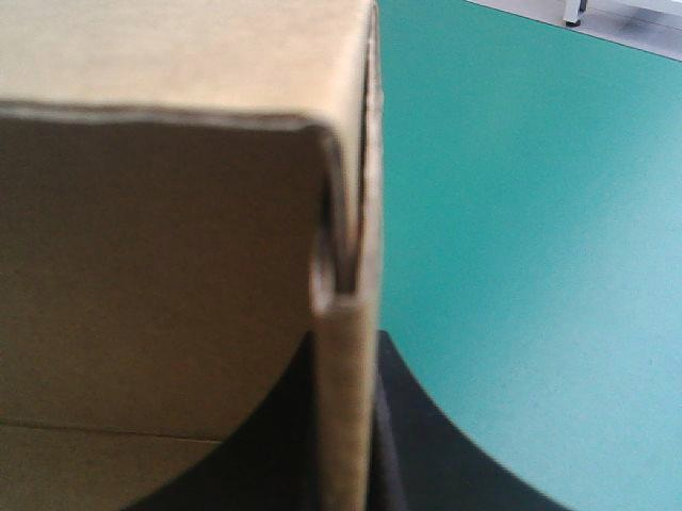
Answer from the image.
10 centimeters — is the spot at pixel x=577, y=348 closer than that to the camera? (yes/no) -> no
Depth reading at the spot at pixel x=384, y=296? -> About 27.2 centimeters.
Please give distance of the spot at pixel x=491, y=230 from the spot at pixel x=421, y=138. -> Estimated: 8.9 centimeters.
